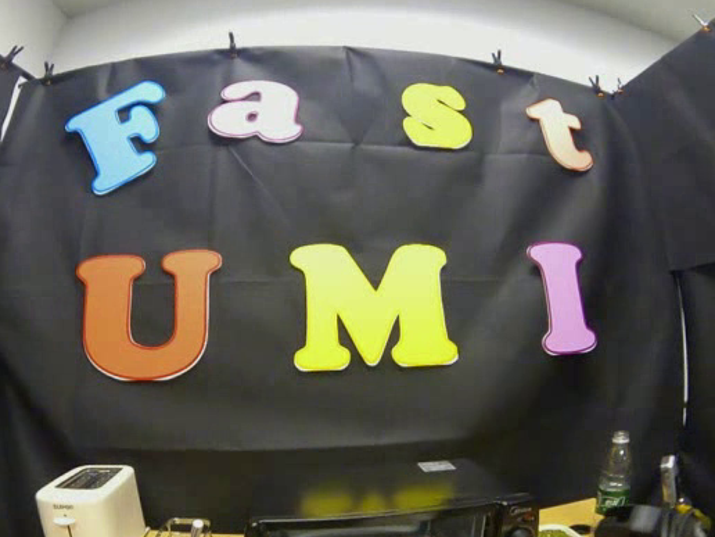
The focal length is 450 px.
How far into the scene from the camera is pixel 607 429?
2.802ft

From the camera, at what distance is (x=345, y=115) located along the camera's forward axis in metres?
1.001

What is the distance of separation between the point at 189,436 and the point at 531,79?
4.485 feet

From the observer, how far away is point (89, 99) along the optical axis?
0.896 metres

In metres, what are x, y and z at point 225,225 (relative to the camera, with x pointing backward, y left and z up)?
(-0.868, 0.262, 0.106)

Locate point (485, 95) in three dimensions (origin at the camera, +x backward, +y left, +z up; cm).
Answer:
(-108.3, -35.4, 54.3)

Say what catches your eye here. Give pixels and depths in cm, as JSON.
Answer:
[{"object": "black electric oven", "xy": [380, 521], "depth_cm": 35.1}, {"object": "white toaster", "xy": [89, 516], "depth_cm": 40.5}]

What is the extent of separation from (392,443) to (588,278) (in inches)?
24.37

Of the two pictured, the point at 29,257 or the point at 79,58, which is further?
the point at 79,58

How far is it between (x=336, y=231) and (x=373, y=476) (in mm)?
564

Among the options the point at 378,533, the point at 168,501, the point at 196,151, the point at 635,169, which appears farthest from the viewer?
the point at 635,169

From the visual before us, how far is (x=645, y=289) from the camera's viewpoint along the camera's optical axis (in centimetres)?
96.1

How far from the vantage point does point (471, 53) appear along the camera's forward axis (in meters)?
1.154

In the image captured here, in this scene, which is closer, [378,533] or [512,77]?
[378,533]

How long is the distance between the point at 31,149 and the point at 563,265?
1.256 m

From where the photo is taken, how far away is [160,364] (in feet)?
2.431

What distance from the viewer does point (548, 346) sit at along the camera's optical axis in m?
0.872

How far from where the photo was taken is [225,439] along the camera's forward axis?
711 mm
